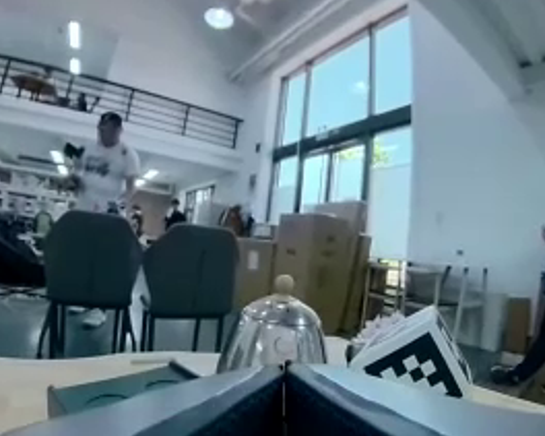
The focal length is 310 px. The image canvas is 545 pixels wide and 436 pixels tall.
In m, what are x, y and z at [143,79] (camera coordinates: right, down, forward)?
(-2.608, -2.788, 5.711)

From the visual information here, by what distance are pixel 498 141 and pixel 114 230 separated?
3450 millimetres

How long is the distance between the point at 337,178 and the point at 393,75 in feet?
5.795

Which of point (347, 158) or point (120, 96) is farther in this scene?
point (120, 96)

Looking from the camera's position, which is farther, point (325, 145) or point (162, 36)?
point (162, 36)

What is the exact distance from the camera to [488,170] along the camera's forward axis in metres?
2.831

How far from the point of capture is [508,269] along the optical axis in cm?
258.4

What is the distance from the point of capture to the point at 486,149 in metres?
2.853

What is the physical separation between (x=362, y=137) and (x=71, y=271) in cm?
417.2

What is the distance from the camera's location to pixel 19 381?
508 millimetres

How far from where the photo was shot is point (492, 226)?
2.762 meters

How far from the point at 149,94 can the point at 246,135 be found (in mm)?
2137

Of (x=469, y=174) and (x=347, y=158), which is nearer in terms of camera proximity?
(x=469, y=174)

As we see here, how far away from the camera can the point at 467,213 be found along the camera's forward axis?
2.990 m

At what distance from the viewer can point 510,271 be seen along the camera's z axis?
256.3 cm

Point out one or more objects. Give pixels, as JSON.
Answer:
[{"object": "kettle", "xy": [277, 331]}]

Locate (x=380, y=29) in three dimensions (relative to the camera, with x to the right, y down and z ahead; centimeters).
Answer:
(171.2, -296.1, 431.4)

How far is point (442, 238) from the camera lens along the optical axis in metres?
3.204
